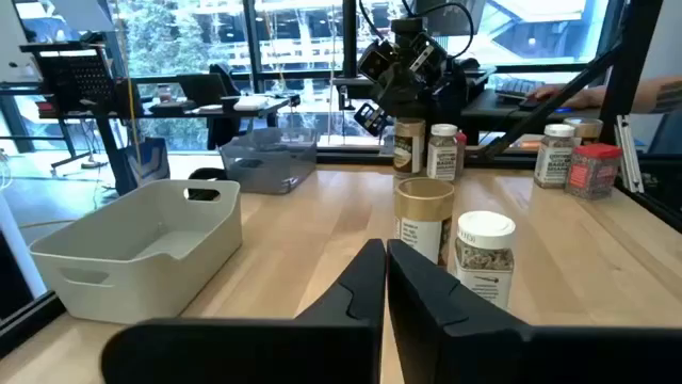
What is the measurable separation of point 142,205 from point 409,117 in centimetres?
47.3

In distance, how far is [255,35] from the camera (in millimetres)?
3432

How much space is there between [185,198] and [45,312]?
0.197 m

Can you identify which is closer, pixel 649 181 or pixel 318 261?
pixel 318 261

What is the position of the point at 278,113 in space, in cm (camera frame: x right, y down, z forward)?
(-44.2, -55.1, 232.1)

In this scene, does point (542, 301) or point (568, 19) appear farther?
point (568, 19)

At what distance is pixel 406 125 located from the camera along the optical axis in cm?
63.8

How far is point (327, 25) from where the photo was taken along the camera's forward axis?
10.839 ft

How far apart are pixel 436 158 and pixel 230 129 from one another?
253.4 centimetres

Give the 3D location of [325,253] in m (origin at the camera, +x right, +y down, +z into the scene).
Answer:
(-0.024, 0.074, 0.445)

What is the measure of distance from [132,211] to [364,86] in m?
0.839

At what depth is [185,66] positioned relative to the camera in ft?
11.742

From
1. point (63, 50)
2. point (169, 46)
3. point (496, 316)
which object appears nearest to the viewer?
point (496, 316)

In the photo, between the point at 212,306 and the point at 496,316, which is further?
the point at 212,306

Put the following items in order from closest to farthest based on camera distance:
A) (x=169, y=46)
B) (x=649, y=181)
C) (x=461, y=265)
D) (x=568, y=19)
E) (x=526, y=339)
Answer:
(x=526, y=339), (x=461, y=265), (x=649, y=181), (x=568, y=19), (x=169, y=46)

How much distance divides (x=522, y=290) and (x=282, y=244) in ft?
0.964

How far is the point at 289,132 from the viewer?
79.9 centimetres

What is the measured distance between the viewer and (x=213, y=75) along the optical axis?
2387 mm

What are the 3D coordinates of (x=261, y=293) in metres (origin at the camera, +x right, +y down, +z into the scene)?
(-0.090, 0.107, 0.374)

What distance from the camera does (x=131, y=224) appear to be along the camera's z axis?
44.2cm

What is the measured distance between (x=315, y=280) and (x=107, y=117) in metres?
2.404

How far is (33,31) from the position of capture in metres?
3.177

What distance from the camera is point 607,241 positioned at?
0.445m
